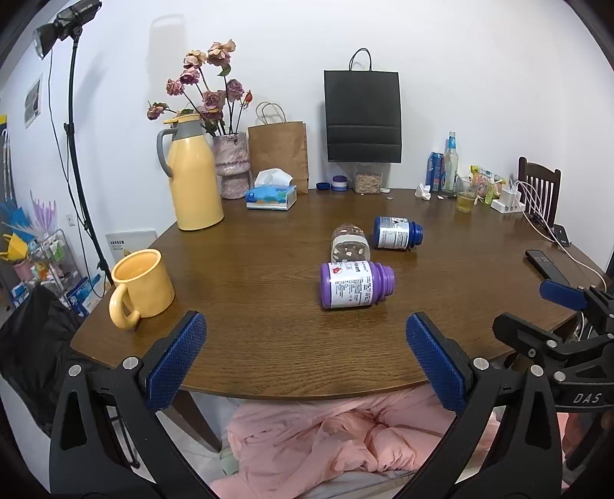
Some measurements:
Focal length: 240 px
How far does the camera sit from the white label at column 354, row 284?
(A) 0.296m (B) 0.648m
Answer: A
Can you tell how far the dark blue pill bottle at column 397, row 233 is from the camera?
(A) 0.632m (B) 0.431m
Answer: B
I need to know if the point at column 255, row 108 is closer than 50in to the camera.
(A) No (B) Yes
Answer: B
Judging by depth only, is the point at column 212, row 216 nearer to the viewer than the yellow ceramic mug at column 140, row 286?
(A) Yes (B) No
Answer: B
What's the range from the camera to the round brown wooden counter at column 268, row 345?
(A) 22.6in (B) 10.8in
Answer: B
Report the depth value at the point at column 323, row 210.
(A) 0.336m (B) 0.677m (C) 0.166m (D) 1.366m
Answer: B
